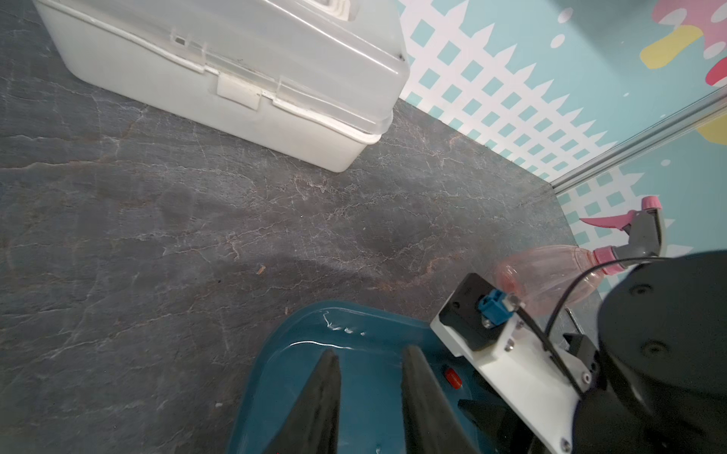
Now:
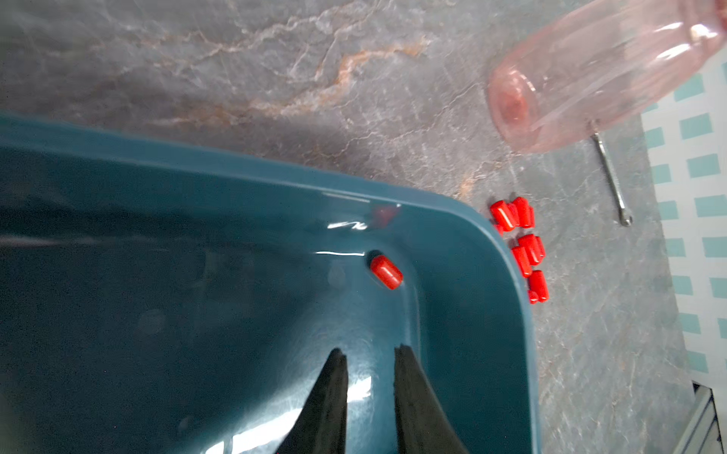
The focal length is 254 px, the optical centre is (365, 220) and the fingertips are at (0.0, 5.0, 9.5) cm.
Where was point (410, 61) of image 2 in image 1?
[455, 261]
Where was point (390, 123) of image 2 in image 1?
[448, 292]
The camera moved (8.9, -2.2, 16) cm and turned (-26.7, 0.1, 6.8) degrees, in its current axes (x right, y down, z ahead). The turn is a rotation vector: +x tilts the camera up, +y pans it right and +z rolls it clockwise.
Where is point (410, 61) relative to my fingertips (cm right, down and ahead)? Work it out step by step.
Same point in image 1: (455, 261)
Lens distortion: small, but non-square pixels can throw off triangulation
Depth: about 17.5 cm
Right of the camera: about 3.1 cm
Down from the camera: about -10.3 cm
Offset = (right, down, depth) - fingertips = (3.1, -10.3, 17.5) - (0.0, 5.0, 9.5) = (3.1, -15.3, 8.0) cm
Would closing now pinch that exact spot? no
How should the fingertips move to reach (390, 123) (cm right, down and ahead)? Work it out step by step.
Same point in image 1: (448, 292)
Lens distortion: small
With the camera's turn undone = (448, 292) rotated by (26.7, -0.1, -6.8) degrees = (447, 161)
Shift in x = 447 - 390 = 57 px
Pixels from centre = 447 - 365 = 82 px
Depth = (focal length * move right - pixels from centre * move ahead) / shift = (254 * 8.9 - 82 * 16) / 57 = (2260.6 - 1312) / 57 = 948.6 / 57 = 16.6 cm
Right of the camera: about 1.6 cm
Down from the camera: about -6.0 cm
Offset = (right, down, depth) - fingertips = (1.6, -6.0, 16.6) - (0.0, 5.0, 9.5) = (1.6, -11.0, 7.1) cm
Would closing now pinch that exact spot? no
